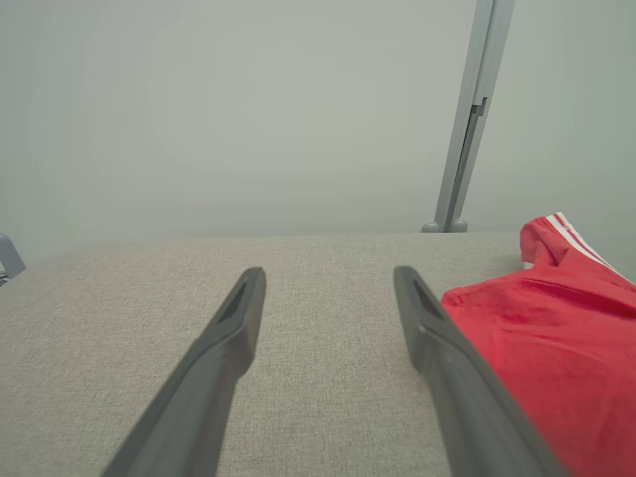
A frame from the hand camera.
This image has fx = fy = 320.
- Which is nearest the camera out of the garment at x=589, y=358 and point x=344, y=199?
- The garment at x=589, y=358
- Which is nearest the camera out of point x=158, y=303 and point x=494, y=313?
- Point x=494, y=313
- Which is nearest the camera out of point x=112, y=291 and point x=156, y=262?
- Point x=112, y=291
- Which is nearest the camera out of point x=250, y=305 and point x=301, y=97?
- Point x=250, y=305
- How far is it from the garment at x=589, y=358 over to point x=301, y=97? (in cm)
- 57.5 cm
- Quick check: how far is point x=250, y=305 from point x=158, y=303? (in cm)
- 25.8 cm
